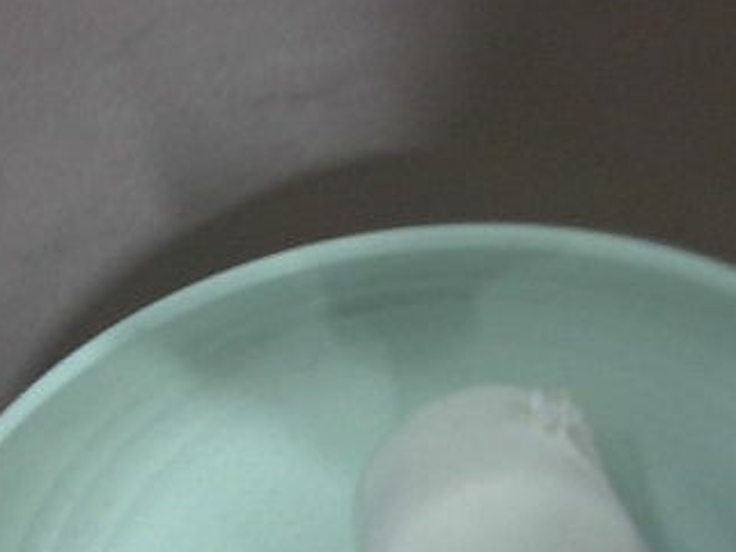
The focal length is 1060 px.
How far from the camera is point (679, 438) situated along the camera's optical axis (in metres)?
0.181

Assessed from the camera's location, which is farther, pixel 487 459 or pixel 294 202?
pixel 294 202

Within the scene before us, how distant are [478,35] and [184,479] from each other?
9.0 cm

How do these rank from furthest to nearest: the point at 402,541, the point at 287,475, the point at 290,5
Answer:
the point at 287,475, the point at 290,5, the point at 402,541

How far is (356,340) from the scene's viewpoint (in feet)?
0.573

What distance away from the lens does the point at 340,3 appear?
0.165 metres

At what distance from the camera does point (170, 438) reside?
18.0cm

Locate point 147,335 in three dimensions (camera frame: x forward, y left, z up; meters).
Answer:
(0.157, 0.032, -0.009)

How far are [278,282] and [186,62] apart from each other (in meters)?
0.040

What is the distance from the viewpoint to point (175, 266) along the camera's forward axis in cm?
18.1

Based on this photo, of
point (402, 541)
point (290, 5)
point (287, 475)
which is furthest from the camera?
point (287, 475)

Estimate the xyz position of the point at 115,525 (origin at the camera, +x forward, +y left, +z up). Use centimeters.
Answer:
(18.6, 4.4, -4.4)

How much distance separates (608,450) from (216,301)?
0.243 feet

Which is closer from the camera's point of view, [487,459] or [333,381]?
[487,459]

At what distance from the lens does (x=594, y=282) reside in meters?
0.165

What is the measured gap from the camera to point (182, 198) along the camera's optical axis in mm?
176

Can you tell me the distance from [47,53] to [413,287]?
0.226 feet

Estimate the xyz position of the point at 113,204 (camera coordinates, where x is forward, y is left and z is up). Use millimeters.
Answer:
(177, 42, 12)

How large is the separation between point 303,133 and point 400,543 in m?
0.067

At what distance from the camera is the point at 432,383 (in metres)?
0.180

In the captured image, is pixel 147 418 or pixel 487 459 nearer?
pixel 487 459

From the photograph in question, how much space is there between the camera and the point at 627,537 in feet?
0.478

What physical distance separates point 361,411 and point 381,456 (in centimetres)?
2.1
